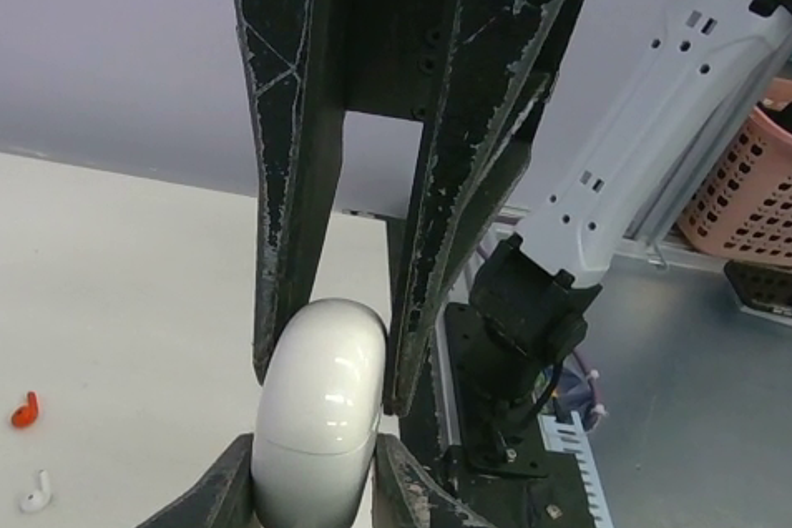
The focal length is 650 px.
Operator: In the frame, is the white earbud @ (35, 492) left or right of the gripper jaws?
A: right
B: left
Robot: B
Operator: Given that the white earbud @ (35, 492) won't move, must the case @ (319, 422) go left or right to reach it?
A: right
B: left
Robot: B
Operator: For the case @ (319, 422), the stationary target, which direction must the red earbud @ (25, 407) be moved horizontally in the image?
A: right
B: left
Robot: A
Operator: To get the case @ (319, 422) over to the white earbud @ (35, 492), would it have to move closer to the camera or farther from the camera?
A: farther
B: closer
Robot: A
